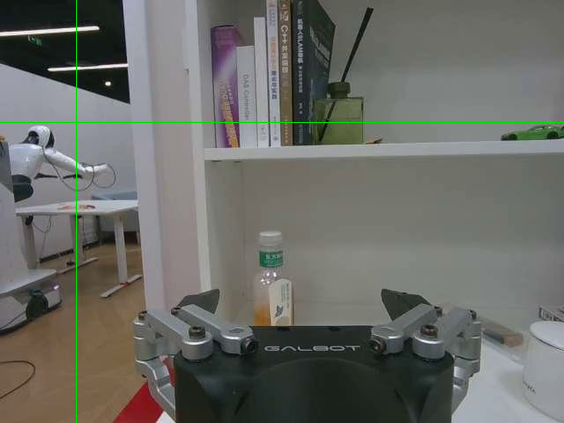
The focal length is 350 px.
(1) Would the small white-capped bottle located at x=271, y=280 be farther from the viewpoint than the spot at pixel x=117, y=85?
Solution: No.
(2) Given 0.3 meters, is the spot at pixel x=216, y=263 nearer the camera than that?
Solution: No.
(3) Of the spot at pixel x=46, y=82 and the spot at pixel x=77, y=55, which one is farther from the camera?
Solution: The spot at pixel x=77, y=55.
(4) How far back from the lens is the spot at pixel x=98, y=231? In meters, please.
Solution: About 5.04 meters.
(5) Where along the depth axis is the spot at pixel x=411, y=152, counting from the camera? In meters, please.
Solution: About 0.51 meters.
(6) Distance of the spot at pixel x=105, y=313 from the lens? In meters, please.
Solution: About 2.64 meters.
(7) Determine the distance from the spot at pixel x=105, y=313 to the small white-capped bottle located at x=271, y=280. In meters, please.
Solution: About 2.54 meters.
